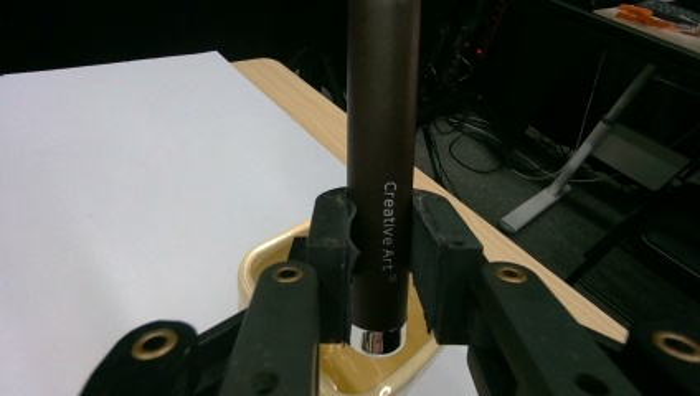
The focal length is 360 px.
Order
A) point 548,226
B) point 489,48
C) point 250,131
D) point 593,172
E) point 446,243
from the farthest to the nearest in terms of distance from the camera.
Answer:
point 489,48, point 593,172, point 548,226, point 250,131, point 446,243

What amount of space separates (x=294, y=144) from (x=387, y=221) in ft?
1.066

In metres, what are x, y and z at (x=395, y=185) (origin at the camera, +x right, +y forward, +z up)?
(0.011, 0.086, 0.003)

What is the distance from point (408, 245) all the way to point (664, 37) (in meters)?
0.958

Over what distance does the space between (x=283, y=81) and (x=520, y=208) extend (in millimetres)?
1213

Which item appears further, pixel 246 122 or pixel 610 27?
pixel 610 27

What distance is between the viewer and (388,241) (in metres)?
0.090

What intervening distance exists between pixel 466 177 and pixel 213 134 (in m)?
1.350

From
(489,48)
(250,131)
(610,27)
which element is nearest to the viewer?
(250,131)

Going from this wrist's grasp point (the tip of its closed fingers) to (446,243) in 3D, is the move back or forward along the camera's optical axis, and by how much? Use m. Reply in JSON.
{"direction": "back", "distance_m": 0.039}

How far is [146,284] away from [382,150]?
0.771ft

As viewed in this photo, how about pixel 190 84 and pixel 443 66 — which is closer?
pixel 190 84

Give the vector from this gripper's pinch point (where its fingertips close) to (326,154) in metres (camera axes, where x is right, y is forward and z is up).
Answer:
(-0.034, 0.284, 0.054)

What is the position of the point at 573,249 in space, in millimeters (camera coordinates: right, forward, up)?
(843, 1340, -198)

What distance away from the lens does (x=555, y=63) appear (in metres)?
1.398

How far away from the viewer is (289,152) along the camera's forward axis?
15.21 inches

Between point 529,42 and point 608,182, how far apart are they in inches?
28.42

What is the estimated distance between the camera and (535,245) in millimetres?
1326

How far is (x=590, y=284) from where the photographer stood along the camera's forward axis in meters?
1.226

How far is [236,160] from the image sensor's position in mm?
362

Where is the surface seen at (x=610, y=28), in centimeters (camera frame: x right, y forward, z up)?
(55.4, 75.7, 35.9)

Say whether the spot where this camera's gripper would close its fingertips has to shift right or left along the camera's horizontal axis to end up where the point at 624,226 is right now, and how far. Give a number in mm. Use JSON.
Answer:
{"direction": "right", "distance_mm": 689}

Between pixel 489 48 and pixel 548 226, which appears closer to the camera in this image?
pixel 548 226

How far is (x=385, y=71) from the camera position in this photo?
78 millimetres

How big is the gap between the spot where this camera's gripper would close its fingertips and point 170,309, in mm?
194

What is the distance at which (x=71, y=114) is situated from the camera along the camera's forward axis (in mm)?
365

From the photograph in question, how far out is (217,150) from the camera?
367mm
